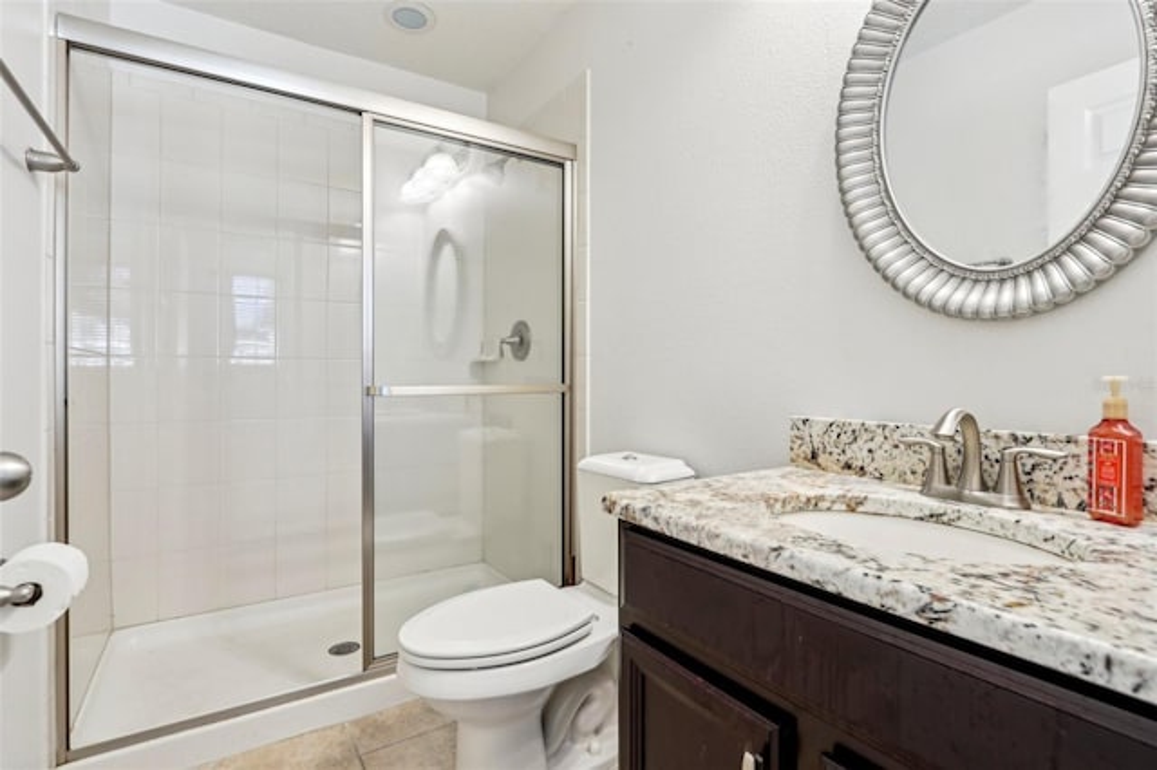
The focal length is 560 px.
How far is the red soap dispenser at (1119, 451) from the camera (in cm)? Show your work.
Edge pixels: (1115, 376), (1115, 524)
True size ≈ 19.8 cm
Size in pixels = 524 - 376 = 148 px
Distance from the camera = focal length · true size / size in pixels = 560 · 19.8 / 148 = 74.9 cm
